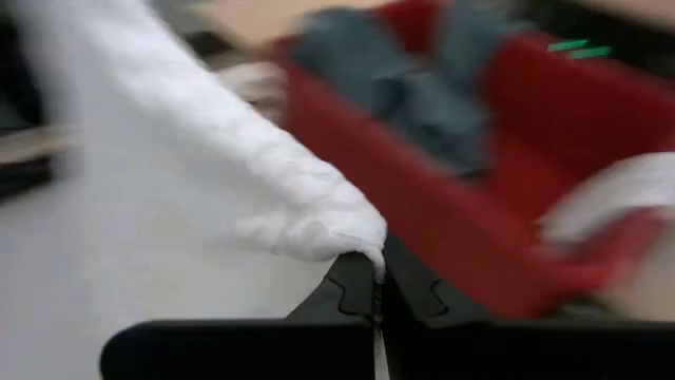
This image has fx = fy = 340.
The spot at pixel column 199, row 335 and the spot at pixel column 327, row 75 differ in depth, and the closer of them is the spot at pixel column 199, row 335.
The depth of the spot at pixel column 403, row 111 is 0.680 m.
The distance between the lens and the spot at pixel column 190, row 334 is 0.035 m.
Going straight from the spot at pixel column 349, row 278 to the spot at pixel column 162, row 342 covers 0.043 m.
The estimated depth of the spot at pixel column 402, row 289 from the camera is 0.069 m.
The straight-line distance between the spot at pixel column 190, row 334 and the spot at pixel column 199, row 335 is 0.001 m.
In camera coordinates, the spot at pixel column 349, row 278 has a depth of 0.072 m.
The spot at pixel column 162, row 342 lies at roughly 0.035 m from the camera.
